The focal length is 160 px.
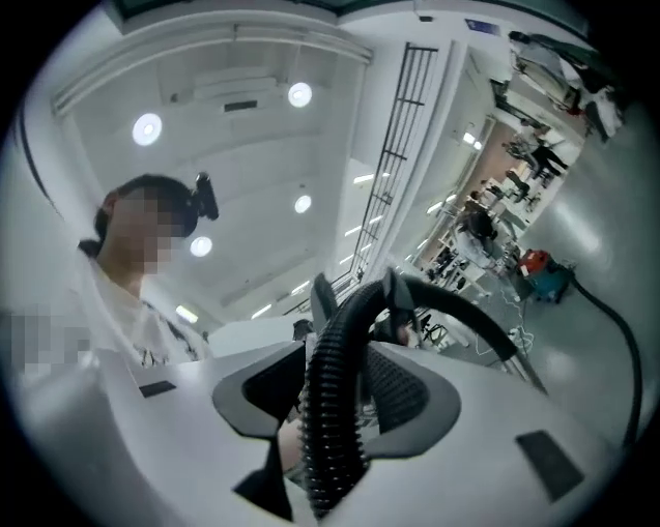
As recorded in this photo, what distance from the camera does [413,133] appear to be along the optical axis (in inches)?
98.29

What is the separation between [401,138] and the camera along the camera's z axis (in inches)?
111.25

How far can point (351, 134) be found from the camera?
3.721 metres

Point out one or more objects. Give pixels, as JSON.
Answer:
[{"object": "ribbed hose", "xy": [333, 354]}, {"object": "smooth dark tube", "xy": [465, 308]}]

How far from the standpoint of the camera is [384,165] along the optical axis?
140.41 inches

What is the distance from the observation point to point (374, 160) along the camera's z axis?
376.2 cm

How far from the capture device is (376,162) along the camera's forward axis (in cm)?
372.0

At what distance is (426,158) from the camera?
2552 millimetres

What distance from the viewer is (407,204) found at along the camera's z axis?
3.450 metres

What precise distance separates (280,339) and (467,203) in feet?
17.609

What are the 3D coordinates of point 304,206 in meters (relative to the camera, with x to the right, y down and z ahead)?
(-0.795, -1.745, 4.598)

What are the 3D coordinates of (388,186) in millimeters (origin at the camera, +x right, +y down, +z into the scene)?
(1564, -2083, 3840)

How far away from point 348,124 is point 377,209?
104.62 inches
